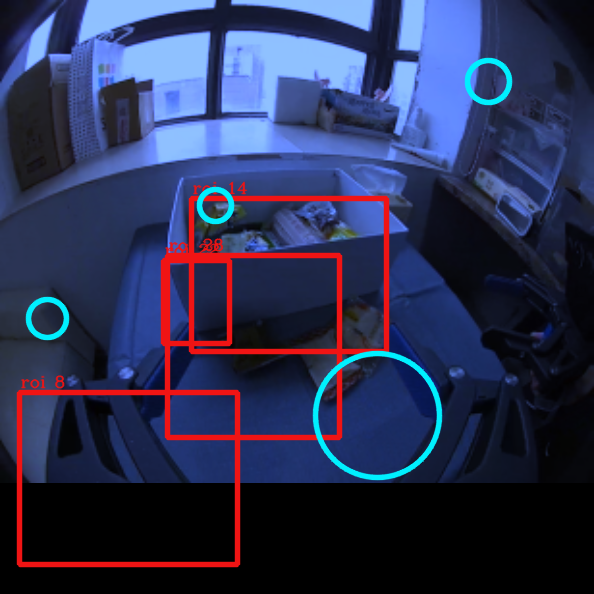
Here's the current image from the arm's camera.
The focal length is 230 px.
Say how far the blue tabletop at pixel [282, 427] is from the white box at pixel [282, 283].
About 0.163 meters apart.
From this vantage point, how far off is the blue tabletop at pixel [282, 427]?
Looks like 0.192 meters.
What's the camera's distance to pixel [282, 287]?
0.259 meters or so.
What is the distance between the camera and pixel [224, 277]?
It's roughly 0.217 meters from the lens.
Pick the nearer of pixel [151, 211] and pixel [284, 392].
Pixel [284, 392] is the nearer one.
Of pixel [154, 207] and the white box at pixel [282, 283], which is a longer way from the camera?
Pixel [154, 207] is further.
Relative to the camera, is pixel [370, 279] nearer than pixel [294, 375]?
No.
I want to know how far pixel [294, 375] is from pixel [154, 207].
Somewhere around 0.411 meters.
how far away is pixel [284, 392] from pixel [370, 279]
Just about 0.195 meters.
